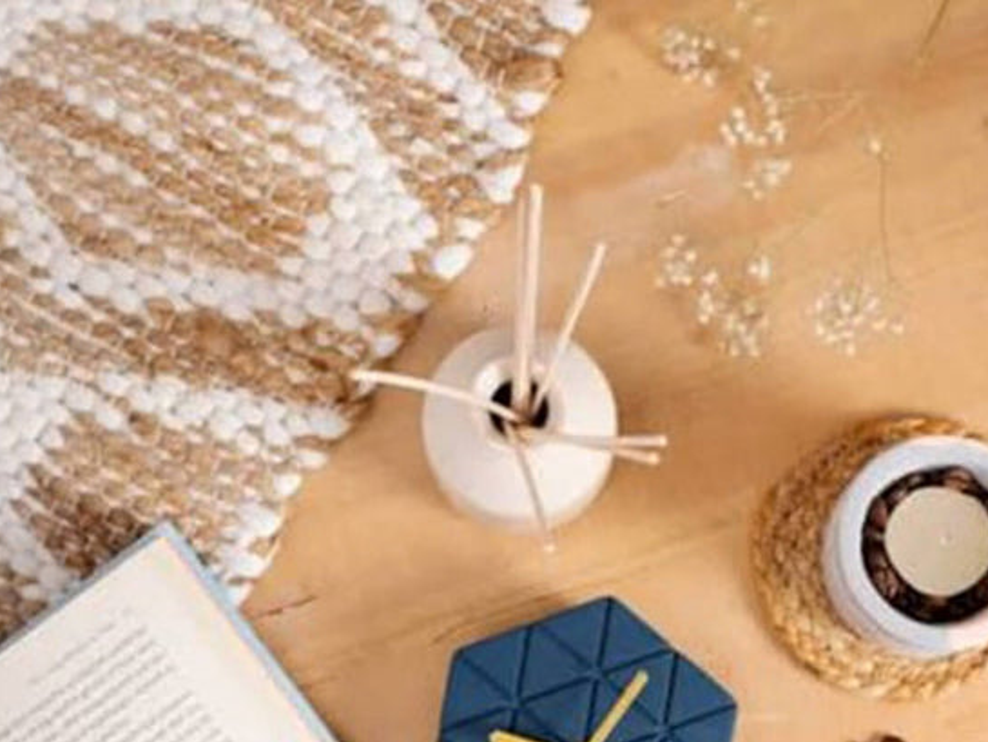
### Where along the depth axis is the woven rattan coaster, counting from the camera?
Around 92.9 cm

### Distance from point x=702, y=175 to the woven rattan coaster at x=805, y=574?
Around 15.3 cm

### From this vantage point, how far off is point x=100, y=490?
Around 94.3 cm

